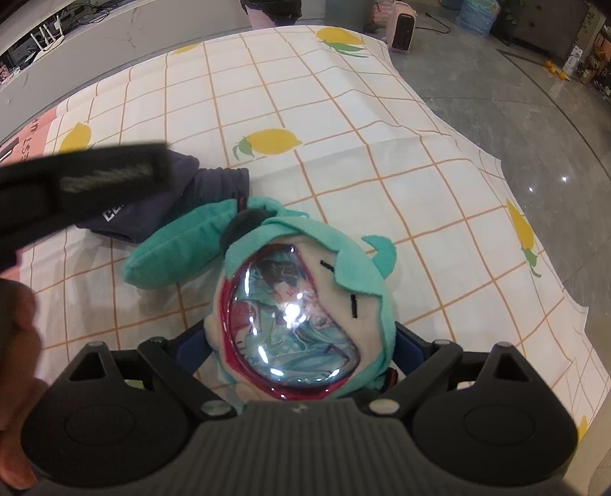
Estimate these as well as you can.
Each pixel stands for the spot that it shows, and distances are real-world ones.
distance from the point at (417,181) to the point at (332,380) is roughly 14.8 cm
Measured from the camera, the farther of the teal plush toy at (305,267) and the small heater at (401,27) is the small heater.
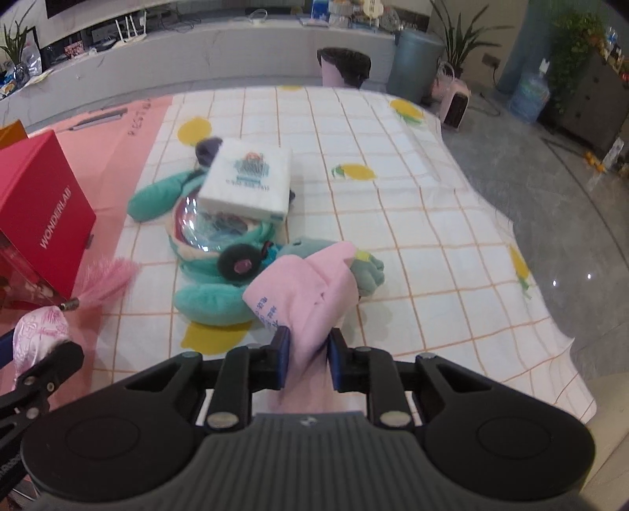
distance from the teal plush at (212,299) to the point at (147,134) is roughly 28.4 cm
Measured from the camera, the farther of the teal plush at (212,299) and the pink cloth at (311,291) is the teal plush.
